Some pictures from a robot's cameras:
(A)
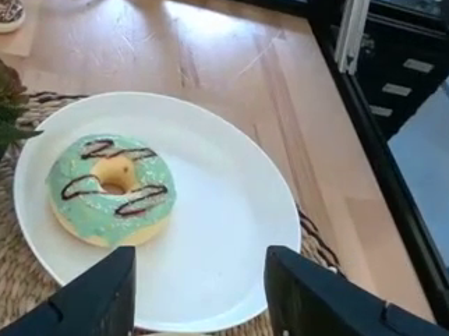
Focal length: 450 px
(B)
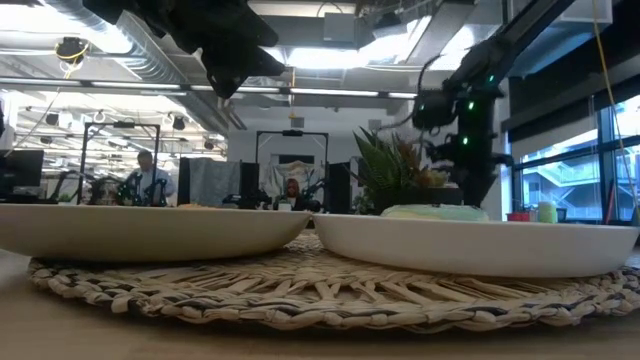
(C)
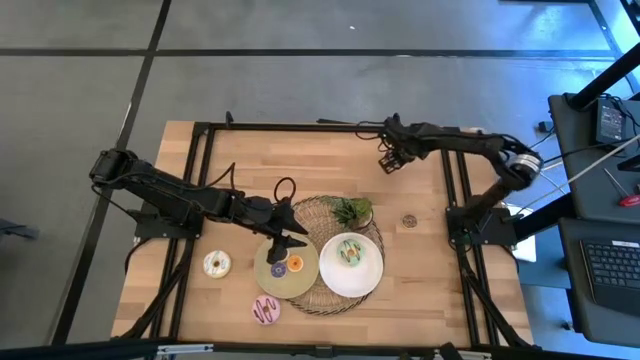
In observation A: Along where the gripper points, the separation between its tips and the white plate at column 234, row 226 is 208 mm.
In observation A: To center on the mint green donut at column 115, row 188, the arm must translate left.
